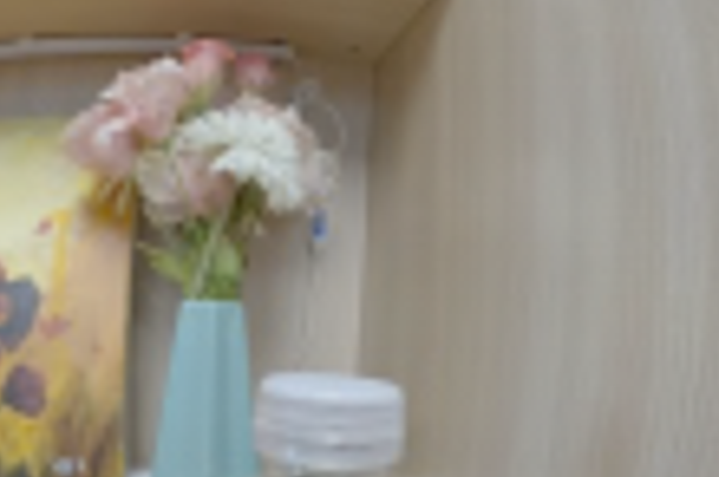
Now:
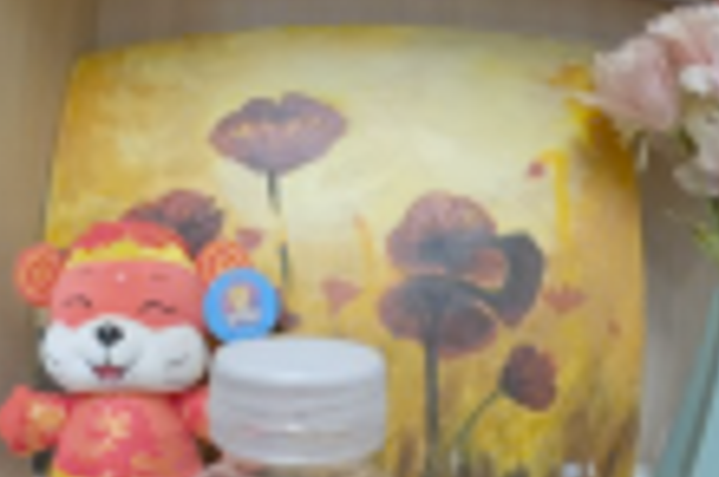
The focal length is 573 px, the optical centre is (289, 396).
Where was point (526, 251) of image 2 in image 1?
[26, 292]
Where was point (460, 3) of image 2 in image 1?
[34, 94]
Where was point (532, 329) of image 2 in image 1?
[27, 353]
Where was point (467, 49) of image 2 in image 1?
[15, 135]
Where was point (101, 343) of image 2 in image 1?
out of view
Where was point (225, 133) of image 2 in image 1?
out of view
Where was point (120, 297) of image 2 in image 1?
out of view
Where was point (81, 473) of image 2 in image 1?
out of view
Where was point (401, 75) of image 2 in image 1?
out of view
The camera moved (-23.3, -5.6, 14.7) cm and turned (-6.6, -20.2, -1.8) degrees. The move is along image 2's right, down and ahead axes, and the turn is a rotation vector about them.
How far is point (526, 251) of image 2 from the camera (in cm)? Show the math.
Same point in image 1: (26, 292)
Lens distortion: too large to triangulate
Depth ≈ 38.6 cm
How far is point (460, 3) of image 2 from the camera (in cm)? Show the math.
Same point in image 1: (34, 94)
Lens distortion: too large to triangulate
Depth ≈ 40.3 cm
